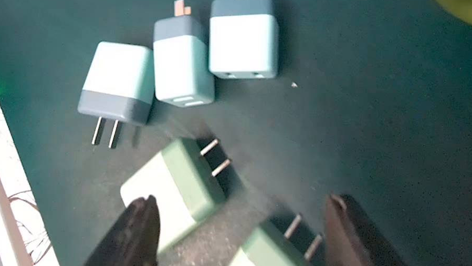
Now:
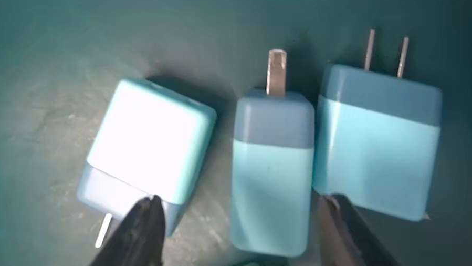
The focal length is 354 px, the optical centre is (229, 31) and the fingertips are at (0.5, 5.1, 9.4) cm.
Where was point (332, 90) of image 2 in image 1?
[212, 12]
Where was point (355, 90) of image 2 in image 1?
[223, 8]
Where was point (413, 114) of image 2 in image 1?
[256, 11]
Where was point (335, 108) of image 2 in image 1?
[213, 20]
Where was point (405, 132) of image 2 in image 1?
[253, 21]
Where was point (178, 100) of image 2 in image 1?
[132, 45]
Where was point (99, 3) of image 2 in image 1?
[90, 16]
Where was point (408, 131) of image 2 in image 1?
[254, 20]
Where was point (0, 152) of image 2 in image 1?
[36, 118]
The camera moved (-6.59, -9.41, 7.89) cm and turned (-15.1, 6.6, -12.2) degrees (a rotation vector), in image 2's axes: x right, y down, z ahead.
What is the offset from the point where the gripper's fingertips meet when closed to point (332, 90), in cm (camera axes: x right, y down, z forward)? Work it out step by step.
Same point in image 1: (212, 12)
Lens distortion: small
Corrected for the turn = (212, 12) rotated by (15.1, -6.6, 12.2) degrees = (184, -93)
Disparity in y = -93 - 90 = -183 px
Pixels from centre = -93 - 31 = -124 px
Depth = (focal length * move down - pixels from centre * move ahead) / disparity = (354 * (-9.41) - (-124) * 7.89) / (-183) = (-3331.14 - (-978.36)) / (-183) = -2352.78 / (-183) = 12.9 cm
Right of the camera = (x - centre x) * depth / focal length = (332 - 229) * 12.9 / 354 = 3.8 cm
Down from the camera = (y - centre y) * depth / focal length = (90 - 31) * 12.9 / 354 = 2.1 cm
Offset = (right, down, depth) - fingertips = (3.8, 2.1, 12.9) - (0.5, 5.1, 9.4) = (3.3, -3.0, 3.5) cm
Between the fingers? no
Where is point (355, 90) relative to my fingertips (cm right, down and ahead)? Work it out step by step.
Same point in image 1: (223, 8)
Lens distortion: small
Corrected for the turn = (223, 8) rotated by (15.1, -6.6, 12.2) degrees = (196, -95)
Disparity in y = -95 - 90 = -185 px
Pixels from centre = -95 - 31 = -126 px
Depth = (focal length * move down - pixels from centre * move ahead) / disparity = (354 * (-9.41) - (-126) * 7.89) / (-185) = (-3331.14 - (-994.14)) / (-185) = -2337 / (-185) = 12.6 cm
Right of the camera = (x - centre x) * depth / focal length = (355 - 229) * 12.6 / 354 = 4.5 cm
Down from the camera = (y - centre y) * depth / focal length = (90 - 31) * 12.6 / 354 = 2.1 cm
Offset = (right, down, depth) - fingertips = (4.5, 2.1, 12.6) - (0.5, 5.1, 9.4) = (4.0, -3.0, 3.2) cm
Between the fingers? no
